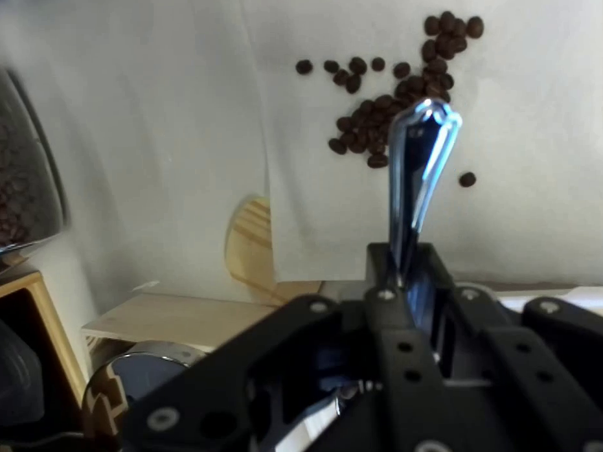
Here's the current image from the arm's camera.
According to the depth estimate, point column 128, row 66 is 319 millimetres from the camera.
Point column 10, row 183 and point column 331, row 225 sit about 194 millimetres from each other.
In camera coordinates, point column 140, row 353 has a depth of 278 millimetres.
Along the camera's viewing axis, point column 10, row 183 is 289 millimetres out.
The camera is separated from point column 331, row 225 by 290 millimetres.
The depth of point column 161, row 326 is 306 millimetres.
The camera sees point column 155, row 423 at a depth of 83 millimetres.
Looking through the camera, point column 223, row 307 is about 326 millimetres away.
